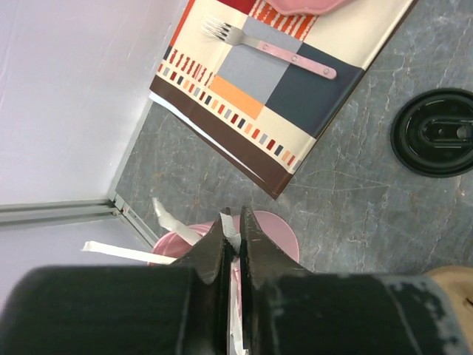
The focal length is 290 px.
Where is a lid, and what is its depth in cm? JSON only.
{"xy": [432, 127], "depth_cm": 28.1}
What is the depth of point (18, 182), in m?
0.446
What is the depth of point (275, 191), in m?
0.382
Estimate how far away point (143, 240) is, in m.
0.531
